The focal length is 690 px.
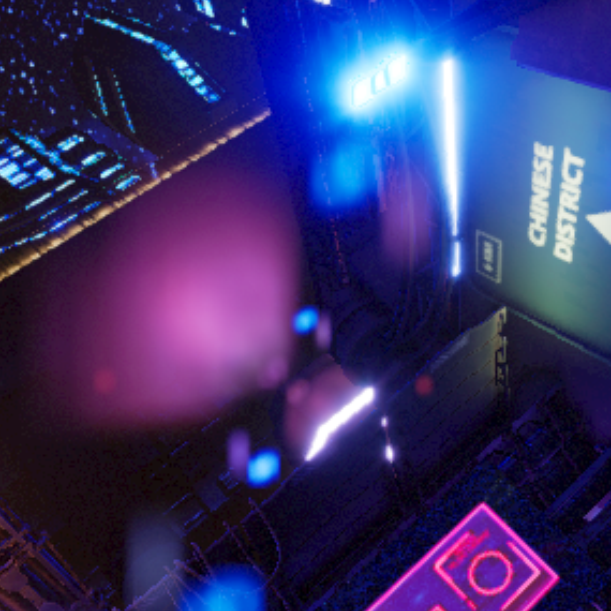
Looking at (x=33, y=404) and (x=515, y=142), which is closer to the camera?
(x=515, y=142)

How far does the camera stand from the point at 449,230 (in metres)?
18.3

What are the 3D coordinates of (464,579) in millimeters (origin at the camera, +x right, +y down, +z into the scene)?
(4054, 7071, 16944)

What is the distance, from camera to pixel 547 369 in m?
20.8

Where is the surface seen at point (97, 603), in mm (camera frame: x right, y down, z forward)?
(-8184, 11779, 25570)

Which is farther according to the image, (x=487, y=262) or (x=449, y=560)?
(x=487, y=262)

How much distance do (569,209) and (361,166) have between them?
34.0 m

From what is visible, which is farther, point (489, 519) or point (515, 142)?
point (489, 519)

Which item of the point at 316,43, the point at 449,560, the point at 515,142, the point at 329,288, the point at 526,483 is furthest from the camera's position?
the point at 329,288

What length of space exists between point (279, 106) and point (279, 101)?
288 millimetres

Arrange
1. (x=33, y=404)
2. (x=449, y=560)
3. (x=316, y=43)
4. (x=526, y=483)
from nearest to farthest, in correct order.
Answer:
(x=449, y=560)
(x=526, y=483)
(x=316, y=43)
(x=33, y=404)

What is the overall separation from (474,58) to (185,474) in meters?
69.0

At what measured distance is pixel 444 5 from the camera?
56.6 ft

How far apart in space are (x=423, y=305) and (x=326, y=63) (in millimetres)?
26037

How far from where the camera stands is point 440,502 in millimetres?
18063

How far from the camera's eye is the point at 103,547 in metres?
69.7

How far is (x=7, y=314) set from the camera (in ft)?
246

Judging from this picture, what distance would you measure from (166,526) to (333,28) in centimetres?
4612

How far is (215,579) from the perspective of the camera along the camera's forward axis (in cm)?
1295

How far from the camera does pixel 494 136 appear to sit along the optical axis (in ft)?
54.3

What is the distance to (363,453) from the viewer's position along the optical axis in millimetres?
16105

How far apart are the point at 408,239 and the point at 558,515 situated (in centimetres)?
888

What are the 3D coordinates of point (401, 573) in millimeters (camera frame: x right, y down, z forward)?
(2477, 6942, 17011)
